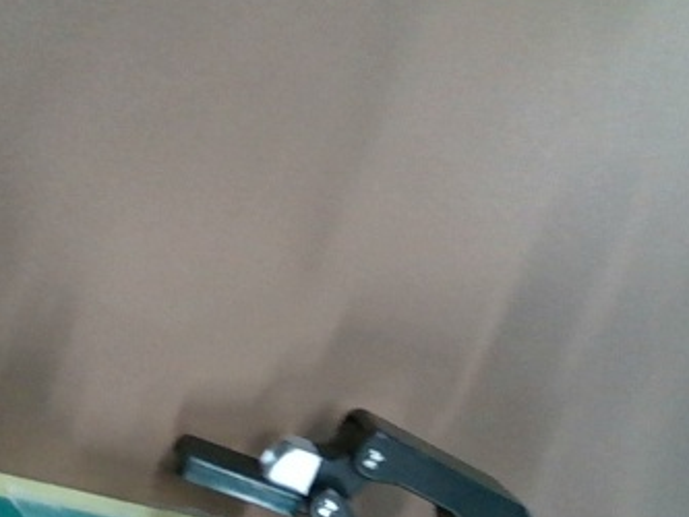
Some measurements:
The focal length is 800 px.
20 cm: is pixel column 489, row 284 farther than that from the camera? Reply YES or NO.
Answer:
YES
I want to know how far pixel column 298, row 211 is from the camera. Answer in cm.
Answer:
24.5 cm
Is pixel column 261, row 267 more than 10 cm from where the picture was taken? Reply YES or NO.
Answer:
YES
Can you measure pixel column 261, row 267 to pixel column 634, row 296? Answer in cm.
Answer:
18.0 cm
